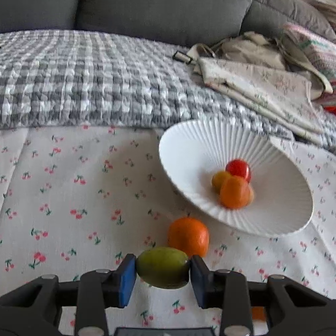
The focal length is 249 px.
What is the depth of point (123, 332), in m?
0.061
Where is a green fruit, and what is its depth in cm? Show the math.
Pixel: (163, 267)
Edges: (162, 246), (162, 288)
Size in the image = 288 - 246 = 42 px
Physical size ≈ 2.5 cm
Depth = focal length * physical size / size in the image = 249 * 2.5 / 42 = 14.8 cm
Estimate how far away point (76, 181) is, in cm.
27.5
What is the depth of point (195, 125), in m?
0.352
